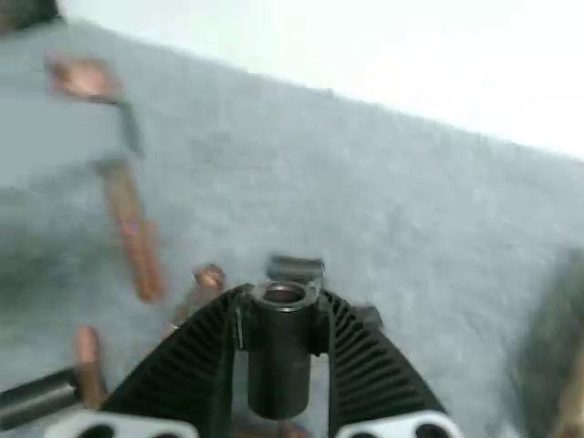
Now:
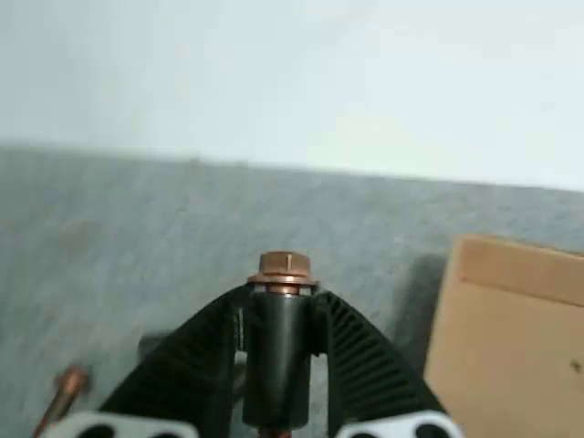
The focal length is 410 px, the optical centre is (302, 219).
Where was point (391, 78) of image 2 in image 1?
out of view
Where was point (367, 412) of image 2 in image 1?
on the gripper
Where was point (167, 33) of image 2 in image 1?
out of view
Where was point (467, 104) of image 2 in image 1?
out of view
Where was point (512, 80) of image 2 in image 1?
out of view
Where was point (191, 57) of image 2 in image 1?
out of view
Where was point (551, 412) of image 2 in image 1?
out of view
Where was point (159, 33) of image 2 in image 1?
out of view
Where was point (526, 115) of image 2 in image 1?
out of view
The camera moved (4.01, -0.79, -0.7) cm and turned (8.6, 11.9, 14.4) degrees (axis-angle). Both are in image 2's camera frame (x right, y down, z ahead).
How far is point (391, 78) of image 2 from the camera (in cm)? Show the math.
Match in image 1: out of view, so can't triangulate
Depth by eye ~ 40.4 cm
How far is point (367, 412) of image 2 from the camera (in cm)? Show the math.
Match in image 1: it moves with the camera, so can't triangulate
Depth by eye ~ 7.7 cm
